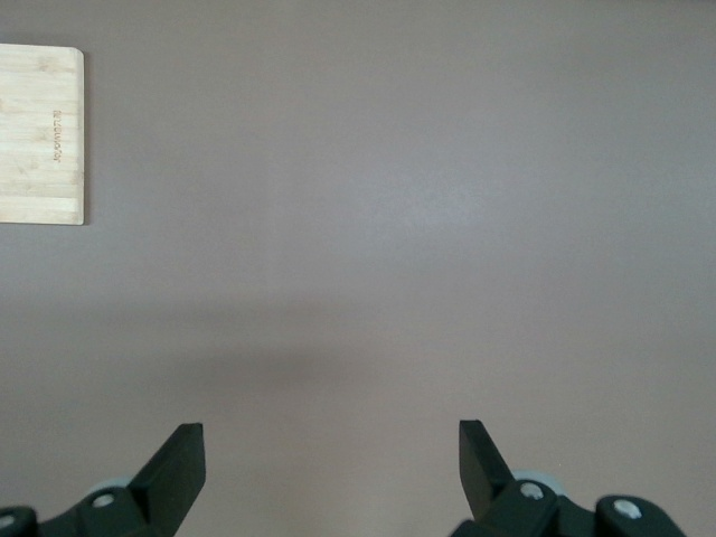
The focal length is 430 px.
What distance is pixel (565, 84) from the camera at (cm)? 60.9 cm, roughly.
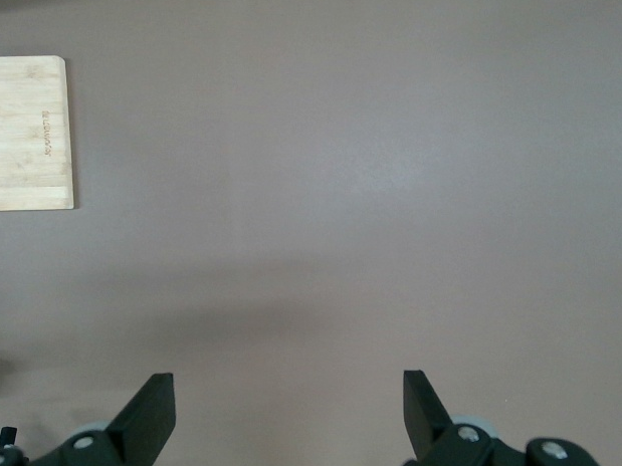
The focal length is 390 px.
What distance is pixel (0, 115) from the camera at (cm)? 61.4 cm, roughly.
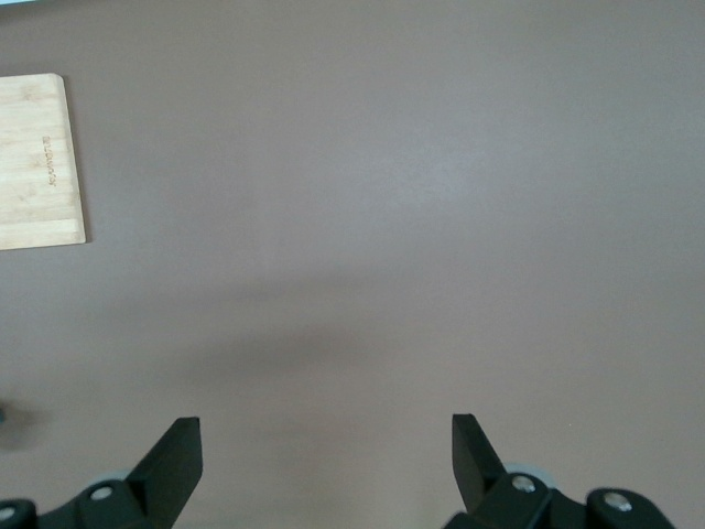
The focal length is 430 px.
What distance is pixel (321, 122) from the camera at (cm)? 60.4 cm, roughly.
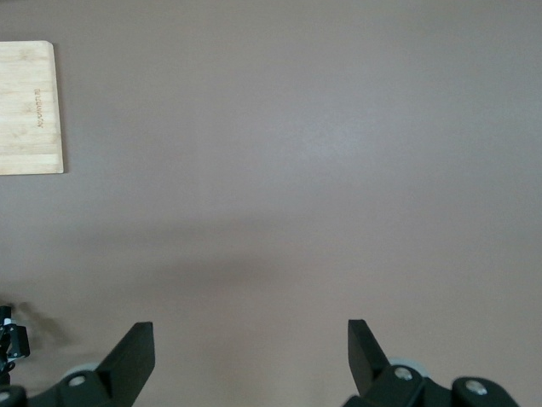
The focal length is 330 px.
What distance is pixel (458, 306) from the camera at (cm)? 64.0 cm, roughly.
